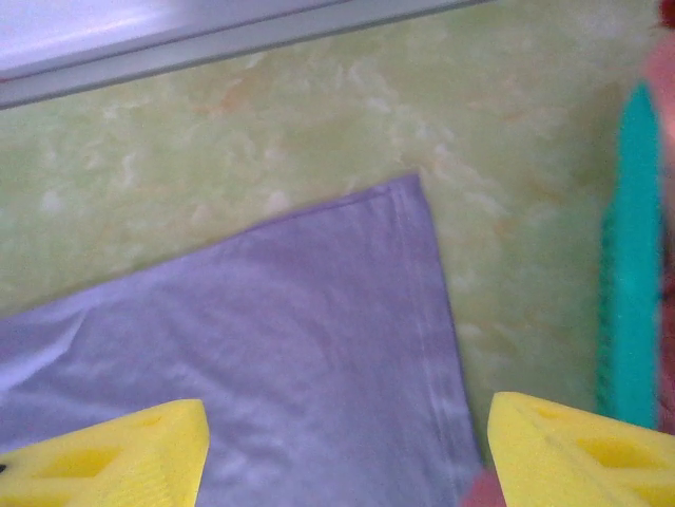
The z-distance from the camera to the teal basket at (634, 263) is 15 centimeters.
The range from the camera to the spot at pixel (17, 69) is 34 centimeters.
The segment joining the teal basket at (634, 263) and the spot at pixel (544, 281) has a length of 10 centimeters.
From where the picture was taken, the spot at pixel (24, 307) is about 31 centimeters away.
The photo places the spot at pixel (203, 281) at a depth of 29 centimeters.
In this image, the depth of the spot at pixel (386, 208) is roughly 27 centimeters.
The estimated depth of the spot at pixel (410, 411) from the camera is 26 centimeters.
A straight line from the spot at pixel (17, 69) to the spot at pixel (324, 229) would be 30 centimeters long.
